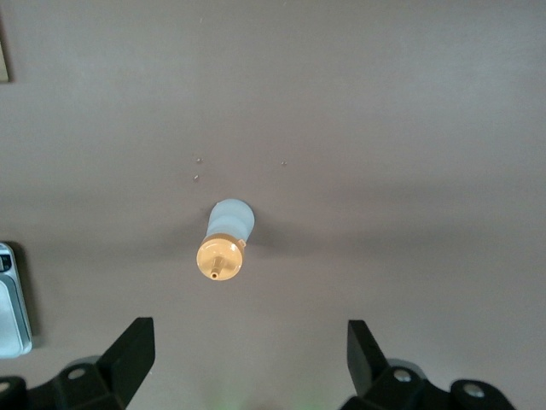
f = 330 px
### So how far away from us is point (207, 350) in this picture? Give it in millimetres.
600

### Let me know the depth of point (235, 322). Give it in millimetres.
586

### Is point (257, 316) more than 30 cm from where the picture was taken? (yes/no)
yes

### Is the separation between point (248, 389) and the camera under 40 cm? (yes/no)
no

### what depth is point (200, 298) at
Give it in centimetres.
57.2

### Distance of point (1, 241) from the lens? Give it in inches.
21.1

